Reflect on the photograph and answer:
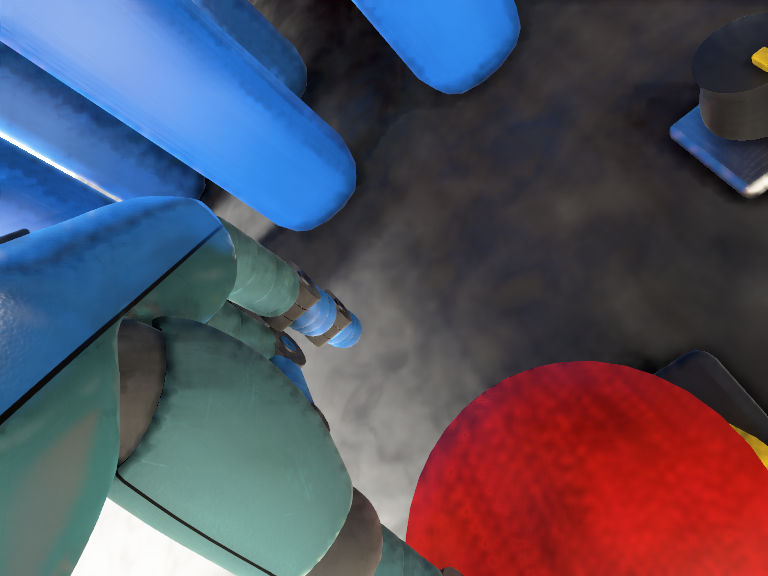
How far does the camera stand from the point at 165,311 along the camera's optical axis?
0.10m

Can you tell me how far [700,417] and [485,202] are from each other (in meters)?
0.23

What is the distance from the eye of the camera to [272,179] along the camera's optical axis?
1.269ft

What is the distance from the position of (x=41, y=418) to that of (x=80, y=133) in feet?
1.69

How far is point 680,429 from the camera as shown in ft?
0.47

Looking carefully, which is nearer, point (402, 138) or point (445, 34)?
point (445, 34)

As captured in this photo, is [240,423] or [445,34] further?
[445,34]

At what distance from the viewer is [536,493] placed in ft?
0.51

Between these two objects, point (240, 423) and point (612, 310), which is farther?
point (612, 310)

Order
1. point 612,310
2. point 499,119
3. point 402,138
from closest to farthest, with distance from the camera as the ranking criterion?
point 612,310 → point 499,119 → point 402,138

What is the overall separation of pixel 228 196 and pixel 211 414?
519mm

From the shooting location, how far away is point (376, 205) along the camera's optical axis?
42.5 centimetres

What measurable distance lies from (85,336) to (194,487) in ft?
0.09

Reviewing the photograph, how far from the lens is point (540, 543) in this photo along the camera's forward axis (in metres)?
0.15

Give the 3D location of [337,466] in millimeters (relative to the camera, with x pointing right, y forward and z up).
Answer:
(-8, 97, -30)

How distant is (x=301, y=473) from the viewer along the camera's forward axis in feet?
0.29

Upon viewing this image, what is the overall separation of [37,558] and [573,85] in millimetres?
367

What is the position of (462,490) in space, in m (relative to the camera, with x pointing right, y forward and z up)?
(0.023, 0.170, -0.059)

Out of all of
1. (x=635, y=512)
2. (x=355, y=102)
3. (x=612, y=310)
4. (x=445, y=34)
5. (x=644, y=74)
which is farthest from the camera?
(x=355, y=102)

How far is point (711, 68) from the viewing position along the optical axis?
0.795 ft

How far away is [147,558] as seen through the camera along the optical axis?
0.42m

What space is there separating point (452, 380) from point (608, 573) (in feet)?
0.61

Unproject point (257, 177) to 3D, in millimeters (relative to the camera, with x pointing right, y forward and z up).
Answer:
(-84, 382, 73)
